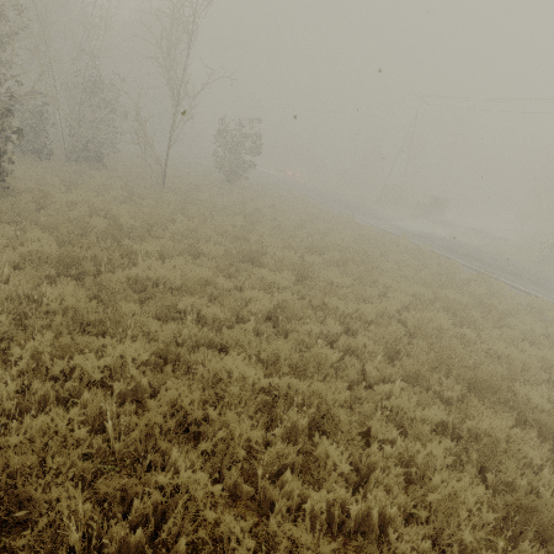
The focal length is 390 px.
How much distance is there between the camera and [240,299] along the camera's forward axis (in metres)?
8.39

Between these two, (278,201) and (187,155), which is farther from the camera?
(187,155)

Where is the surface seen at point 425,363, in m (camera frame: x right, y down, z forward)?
(2.55, 1.49, 6.86)

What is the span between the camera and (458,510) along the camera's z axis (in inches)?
152

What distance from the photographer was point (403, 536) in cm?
372

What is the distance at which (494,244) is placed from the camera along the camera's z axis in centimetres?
2935

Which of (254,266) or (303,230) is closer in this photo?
(254,266)

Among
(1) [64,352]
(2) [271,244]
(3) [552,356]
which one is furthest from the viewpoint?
(2) [271,244]

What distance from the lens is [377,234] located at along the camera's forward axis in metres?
22.6

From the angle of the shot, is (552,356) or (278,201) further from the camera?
(278,201)

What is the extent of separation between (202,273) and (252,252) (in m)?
2.32

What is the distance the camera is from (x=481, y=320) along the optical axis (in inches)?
412

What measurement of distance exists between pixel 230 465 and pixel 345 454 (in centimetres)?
127

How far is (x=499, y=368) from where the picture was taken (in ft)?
24.4

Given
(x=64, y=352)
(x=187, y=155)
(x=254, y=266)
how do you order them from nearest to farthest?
(x=64, y=352)
(x=254, y=266)
(x=187, y=155)

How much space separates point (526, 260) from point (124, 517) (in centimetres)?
2890

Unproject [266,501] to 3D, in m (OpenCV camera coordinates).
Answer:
(-0.11, 2.22, 3.91)

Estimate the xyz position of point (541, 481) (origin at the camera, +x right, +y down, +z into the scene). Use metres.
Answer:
(3.21, 2.50, 4.90)

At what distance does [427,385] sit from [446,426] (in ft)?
3.06
